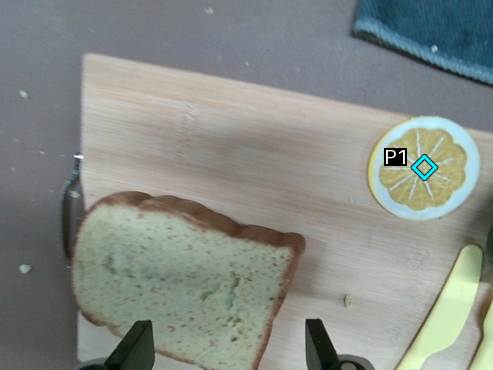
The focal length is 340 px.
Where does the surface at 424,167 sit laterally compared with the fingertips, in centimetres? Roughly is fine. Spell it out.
right by eleven centimetres
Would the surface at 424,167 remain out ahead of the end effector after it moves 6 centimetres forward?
no
